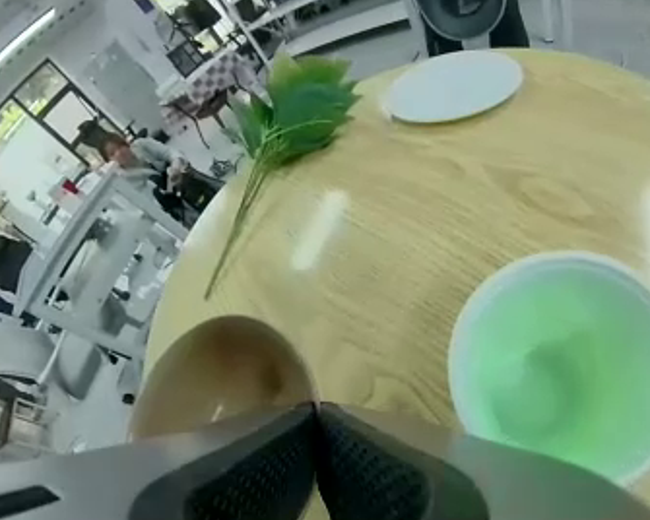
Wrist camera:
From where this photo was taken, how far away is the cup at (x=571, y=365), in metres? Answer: 0.115 m
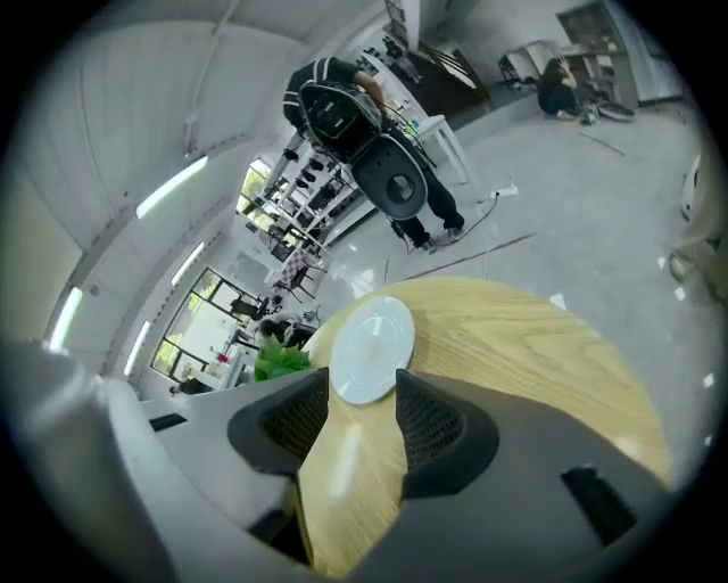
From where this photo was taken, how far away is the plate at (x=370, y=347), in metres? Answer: 0.227 m
